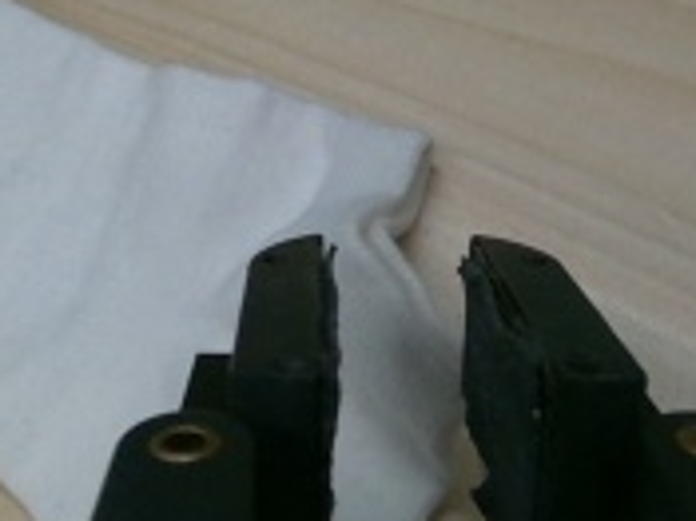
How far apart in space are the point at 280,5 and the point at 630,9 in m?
0.069

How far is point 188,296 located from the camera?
0.150m

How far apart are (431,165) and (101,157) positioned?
0.065 m

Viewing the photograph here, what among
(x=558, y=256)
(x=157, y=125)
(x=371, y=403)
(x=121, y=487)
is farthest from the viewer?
(x=157, y=125)

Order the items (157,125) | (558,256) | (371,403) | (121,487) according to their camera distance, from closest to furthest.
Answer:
1. (121,487)
2. (371,403)
3. (558,256)
4. (157,125)

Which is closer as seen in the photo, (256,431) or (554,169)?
(256,431)

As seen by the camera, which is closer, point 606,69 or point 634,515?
point 634,515

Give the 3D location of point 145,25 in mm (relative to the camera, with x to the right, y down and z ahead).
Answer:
(-43, -50, 182)

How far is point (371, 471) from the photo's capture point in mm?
130

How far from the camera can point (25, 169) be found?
0.170 m

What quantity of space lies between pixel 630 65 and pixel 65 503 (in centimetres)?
12.2

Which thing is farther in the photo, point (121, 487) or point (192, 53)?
point (192, 53)

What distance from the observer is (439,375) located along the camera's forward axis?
123 mm

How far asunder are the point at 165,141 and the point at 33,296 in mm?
38

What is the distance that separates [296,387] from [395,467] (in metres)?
0.062

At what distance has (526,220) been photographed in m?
0.146

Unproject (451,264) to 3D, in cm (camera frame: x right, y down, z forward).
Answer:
(1.7, 0.1, 14.2)

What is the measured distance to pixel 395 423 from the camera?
12.6 centimetres

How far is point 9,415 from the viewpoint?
0.479 ft

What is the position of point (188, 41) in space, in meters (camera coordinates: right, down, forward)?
(-0.033, -0.045, 0.178)

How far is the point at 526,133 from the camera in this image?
0.153 m

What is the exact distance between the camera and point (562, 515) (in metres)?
0.071

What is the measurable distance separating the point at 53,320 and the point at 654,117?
0.111 meters
